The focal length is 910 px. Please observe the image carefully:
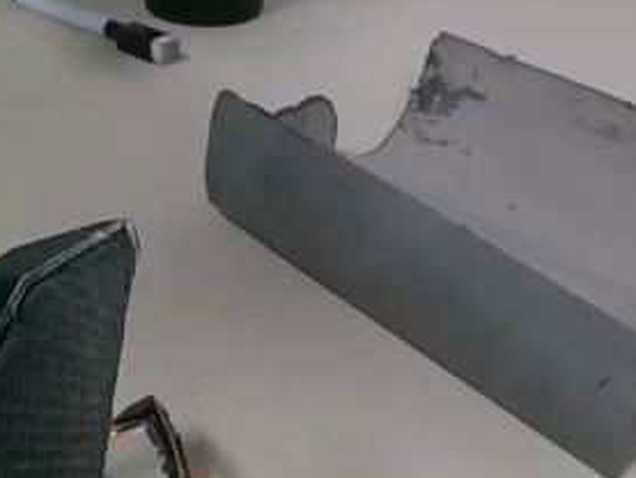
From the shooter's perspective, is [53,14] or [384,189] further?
[53,14]

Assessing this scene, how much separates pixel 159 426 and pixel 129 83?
22.3cm

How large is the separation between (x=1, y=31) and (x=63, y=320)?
14.93 inches

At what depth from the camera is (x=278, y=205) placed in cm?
27.0

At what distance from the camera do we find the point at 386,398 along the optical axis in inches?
9.05

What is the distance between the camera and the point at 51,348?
7.8 centimetres

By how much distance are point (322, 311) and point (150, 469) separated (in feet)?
0.240

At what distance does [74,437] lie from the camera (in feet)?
0.270

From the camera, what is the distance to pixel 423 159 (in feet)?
1.097

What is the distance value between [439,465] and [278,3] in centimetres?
32.9

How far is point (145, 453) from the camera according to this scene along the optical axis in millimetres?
210

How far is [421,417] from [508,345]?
0.028m

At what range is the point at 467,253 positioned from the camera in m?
0.226

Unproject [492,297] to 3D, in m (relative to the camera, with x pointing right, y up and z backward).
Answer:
(0.043, -0.014, -0.222)

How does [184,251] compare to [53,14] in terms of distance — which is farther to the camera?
[53,14]

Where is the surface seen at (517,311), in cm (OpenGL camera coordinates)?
(4.9, -1.7, -21.8)

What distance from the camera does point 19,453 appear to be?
0.071 m

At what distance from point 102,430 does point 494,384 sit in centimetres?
15.3

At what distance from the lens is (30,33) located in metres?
0.423

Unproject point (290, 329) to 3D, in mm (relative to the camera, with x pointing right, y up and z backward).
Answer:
(-7, -25, -252)
